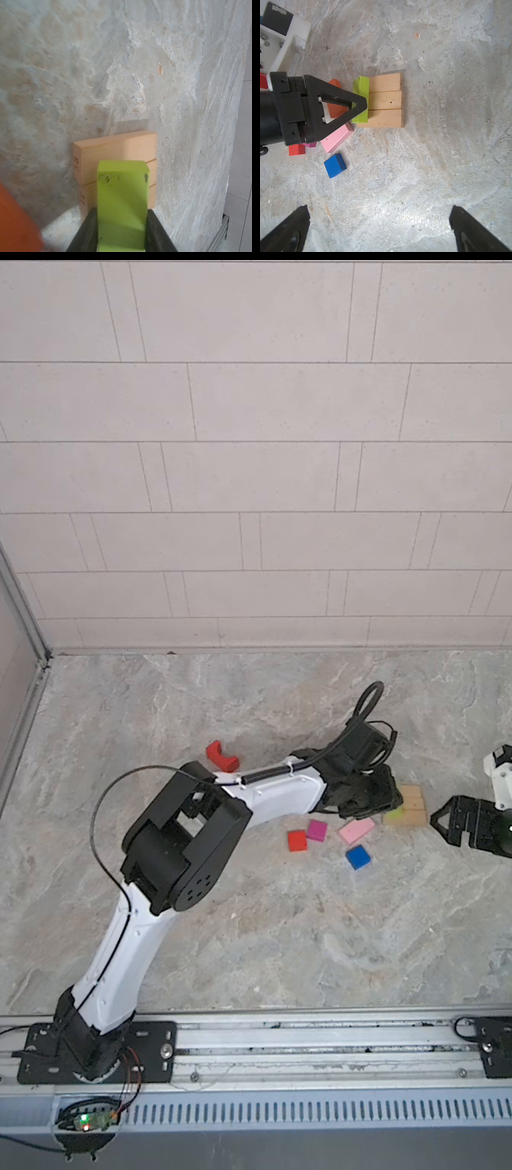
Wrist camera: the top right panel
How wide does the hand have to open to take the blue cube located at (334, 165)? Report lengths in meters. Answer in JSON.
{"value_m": 0.034}
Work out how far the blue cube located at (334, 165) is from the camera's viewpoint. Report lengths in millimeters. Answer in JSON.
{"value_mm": 252}
